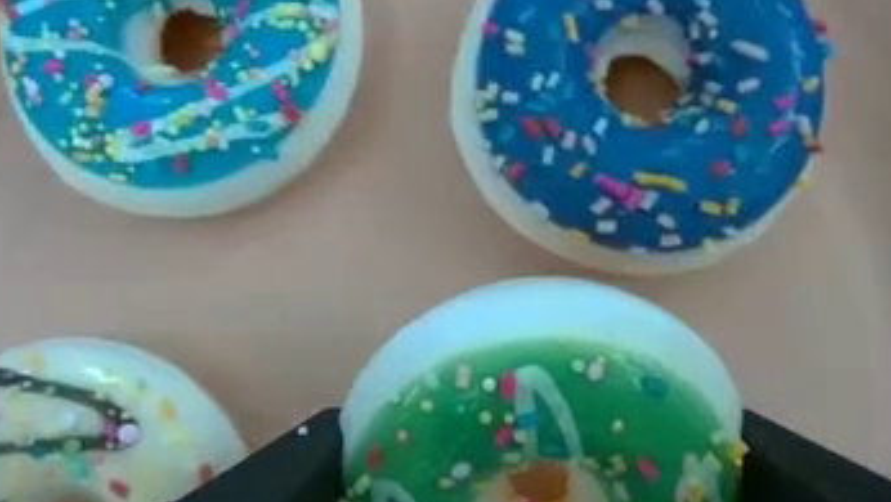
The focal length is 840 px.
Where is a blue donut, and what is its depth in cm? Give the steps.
Location: (173, 142)
Endpoints: (1, 41), (361, 41)
Size in pixels = 361 - 1 = 360 px
Real size ≈ 4.3 cm
Distance from the camera = focal length * real size / size in pixels = 840 * 4.3 / 360 = 10.0 cm
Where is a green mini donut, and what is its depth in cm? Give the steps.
Location: (544, 402)
Endpoints: (347, 470), (738, 481)
Size in pixels = sqrt((738 - 347)^2 + (481 - 470)^2) = 391 px
Real size ≈ 4.0 cm
Distance from the camera = focal length * real size / size in pixels = 840 * 4.0 / 391 = 8.6 cm
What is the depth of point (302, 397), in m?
0.110
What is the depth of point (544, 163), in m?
0.097
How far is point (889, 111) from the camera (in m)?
0.106
